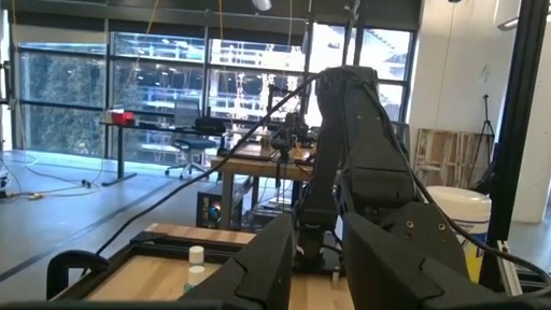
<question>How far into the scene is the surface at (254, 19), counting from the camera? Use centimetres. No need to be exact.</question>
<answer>464 centimetres.</answer>
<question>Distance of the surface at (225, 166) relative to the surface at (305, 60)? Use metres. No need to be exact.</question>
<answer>2.85 metres.</answer>
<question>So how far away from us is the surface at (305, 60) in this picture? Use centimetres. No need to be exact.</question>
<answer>452 centimetres.</answer>
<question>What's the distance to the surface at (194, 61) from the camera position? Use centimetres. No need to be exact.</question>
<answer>480 centimetres.</answer>
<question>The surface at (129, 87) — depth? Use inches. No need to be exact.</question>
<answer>194 inches.</answer>
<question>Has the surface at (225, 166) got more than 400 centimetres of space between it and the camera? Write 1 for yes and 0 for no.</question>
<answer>0</answer>
